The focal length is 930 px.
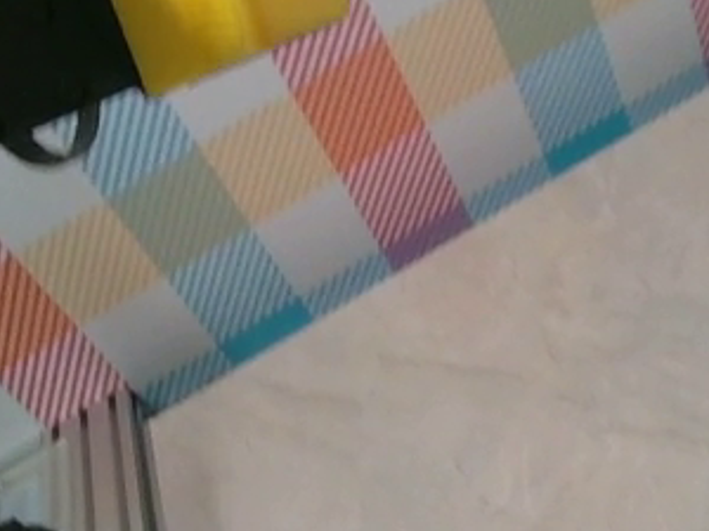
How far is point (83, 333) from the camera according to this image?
2.674 ft

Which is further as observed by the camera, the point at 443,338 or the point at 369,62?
the point at 369,62

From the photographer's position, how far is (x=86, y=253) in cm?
78.1

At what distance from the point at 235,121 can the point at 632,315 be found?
349mm

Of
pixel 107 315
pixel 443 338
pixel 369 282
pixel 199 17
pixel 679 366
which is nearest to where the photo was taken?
pixel 199 17

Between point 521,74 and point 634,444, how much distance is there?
385mm

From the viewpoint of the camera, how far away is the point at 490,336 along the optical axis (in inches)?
26.80

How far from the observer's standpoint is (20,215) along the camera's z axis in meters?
0.750

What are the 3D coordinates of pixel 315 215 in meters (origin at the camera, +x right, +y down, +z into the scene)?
(-0.033, -0.042, 0.823)

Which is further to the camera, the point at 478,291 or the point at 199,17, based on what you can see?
the point at 478,291

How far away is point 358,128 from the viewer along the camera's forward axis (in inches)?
31.29

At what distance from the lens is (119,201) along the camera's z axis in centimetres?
76.7

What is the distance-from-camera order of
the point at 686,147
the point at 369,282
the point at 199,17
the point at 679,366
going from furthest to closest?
1. the point at 369,282
2. the point at 686,147
3. the point at 679,366
4. the point at 199,17

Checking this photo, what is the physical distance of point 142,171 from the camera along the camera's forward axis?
76.1 cm

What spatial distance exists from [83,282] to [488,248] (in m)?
0.338

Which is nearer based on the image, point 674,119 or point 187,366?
point 674,119

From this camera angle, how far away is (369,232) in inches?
33.32

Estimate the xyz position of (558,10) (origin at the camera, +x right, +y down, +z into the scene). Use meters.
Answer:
(0.175, -0.216, 0.797)

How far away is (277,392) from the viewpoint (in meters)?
0.746

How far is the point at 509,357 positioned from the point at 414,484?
0.118m

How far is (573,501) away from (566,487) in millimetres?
12

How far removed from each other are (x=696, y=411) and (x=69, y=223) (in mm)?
501

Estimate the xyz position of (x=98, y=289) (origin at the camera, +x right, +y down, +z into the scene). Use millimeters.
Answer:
(-215, 21, 799)
